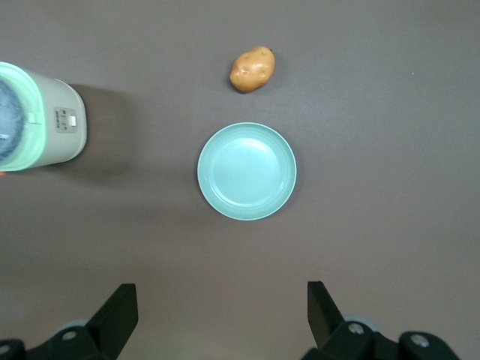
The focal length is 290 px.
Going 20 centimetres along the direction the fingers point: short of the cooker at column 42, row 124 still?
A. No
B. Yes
B.
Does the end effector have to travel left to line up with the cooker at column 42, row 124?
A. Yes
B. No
A.
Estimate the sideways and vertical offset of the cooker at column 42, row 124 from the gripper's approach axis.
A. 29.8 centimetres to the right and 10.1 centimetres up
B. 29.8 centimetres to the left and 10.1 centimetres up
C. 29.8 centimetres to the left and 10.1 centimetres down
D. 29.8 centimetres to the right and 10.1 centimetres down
B.
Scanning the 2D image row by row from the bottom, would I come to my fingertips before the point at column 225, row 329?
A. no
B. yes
A.
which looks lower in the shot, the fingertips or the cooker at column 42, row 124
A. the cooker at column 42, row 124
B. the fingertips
B.
